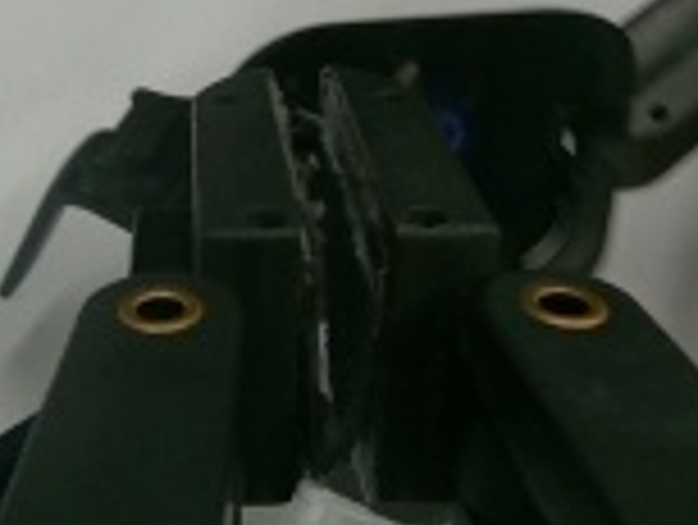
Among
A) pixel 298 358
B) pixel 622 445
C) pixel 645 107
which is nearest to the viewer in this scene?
pixel 622 445

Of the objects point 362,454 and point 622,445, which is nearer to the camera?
point 622,445

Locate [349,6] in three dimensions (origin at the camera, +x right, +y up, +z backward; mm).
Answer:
(-1, 94, -361)

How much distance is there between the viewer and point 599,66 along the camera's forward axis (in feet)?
0.56

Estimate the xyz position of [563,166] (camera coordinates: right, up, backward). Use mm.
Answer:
(36, 17, -173)

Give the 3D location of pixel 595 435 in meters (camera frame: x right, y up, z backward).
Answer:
(0.015, -0.011, -0.065)

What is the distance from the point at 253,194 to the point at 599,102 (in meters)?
0.10

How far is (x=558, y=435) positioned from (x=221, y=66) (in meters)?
0.27

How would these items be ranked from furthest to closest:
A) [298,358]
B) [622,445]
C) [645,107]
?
1. [645,107]
2. [298,358]
3. [622,445]

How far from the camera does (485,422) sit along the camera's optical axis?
80 millimetres

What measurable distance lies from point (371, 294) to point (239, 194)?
0.01 metres

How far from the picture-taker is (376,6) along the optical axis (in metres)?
0.37

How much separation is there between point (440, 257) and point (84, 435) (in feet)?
0.11

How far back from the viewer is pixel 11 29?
0.967 feet

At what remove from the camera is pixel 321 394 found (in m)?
0.09

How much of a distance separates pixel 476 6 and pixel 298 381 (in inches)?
12.90

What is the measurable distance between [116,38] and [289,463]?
251mm

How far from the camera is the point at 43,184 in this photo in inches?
10.54

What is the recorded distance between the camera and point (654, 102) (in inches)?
6.86

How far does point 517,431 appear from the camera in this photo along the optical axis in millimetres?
72

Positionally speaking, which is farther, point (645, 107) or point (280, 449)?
point (645, 107)

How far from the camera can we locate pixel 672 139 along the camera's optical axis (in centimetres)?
17.4
